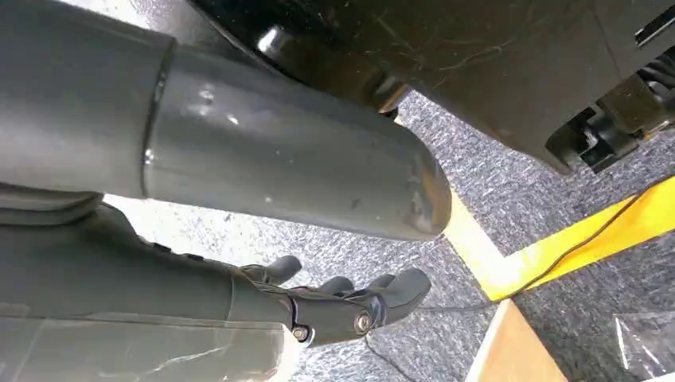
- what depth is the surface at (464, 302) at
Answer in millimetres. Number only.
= 604
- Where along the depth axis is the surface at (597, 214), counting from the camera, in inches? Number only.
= 19.1
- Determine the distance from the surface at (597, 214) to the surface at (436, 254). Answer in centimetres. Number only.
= 24.7
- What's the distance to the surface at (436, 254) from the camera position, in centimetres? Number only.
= 61.8
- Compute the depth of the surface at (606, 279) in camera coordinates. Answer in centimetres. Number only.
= 48.8
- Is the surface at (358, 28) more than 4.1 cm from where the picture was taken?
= yep
